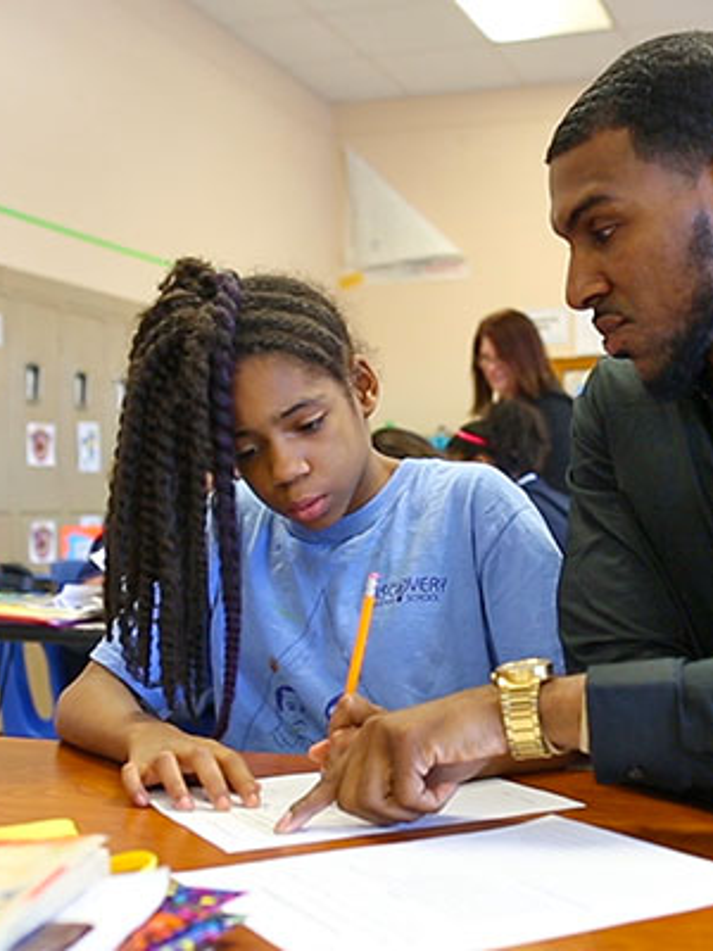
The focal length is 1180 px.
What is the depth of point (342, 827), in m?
0.828
